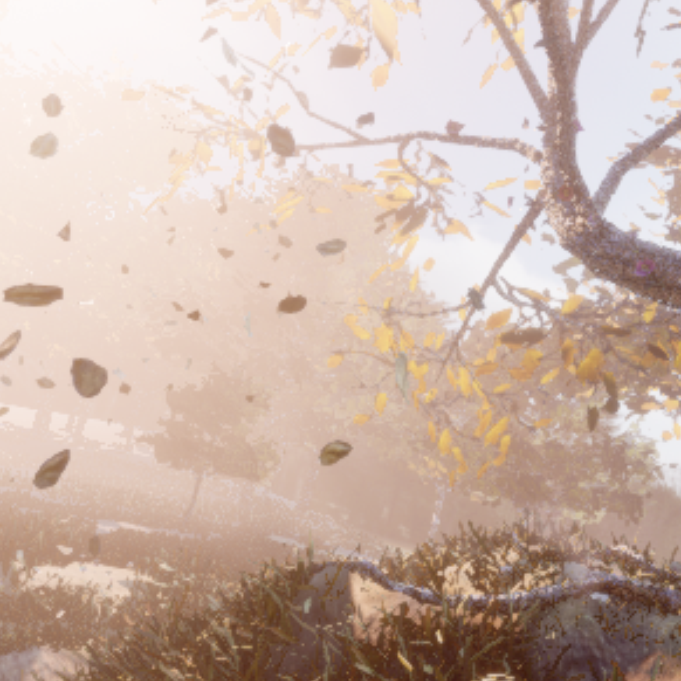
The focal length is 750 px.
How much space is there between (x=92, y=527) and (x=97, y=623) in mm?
14205

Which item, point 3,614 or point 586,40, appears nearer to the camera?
point 586,40

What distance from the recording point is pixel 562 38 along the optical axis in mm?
17159

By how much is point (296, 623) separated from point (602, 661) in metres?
4.28

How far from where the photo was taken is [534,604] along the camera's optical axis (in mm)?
10025

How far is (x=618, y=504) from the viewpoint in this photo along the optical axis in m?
43.5

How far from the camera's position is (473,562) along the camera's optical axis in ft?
46.6

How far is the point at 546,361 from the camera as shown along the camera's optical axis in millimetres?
45690

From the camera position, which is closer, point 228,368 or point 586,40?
point 586,40

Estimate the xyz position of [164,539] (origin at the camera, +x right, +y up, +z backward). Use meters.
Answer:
(-7.44, -8.88, -33.45)

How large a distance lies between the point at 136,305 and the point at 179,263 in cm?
548

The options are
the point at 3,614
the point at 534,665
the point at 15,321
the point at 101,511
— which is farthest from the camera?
the point at 15,321

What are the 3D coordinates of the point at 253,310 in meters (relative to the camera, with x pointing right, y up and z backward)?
(-5.37, 1.71, -51.43)

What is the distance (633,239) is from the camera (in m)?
12.8

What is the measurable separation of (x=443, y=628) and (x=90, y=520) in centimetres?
2921

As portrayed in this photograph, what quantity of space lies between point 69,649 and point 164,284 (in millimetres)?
59061

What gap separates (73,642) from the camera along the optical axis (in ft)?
60.1

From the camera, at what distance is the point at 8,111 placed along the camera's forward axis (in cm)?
7055

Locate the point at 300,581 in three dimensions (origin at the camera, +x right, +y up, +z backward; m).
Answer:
(-0.53, -3.57, -10.84)

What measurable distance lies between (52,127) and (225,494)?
37726mm

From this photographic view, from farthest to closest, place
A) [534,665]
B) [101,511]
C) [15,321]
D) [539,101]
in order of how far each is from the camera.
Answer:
[15,321]
[101,511]
[539,101]
[534,665]

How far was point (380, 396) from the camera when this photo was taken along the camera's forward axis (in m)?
23.9
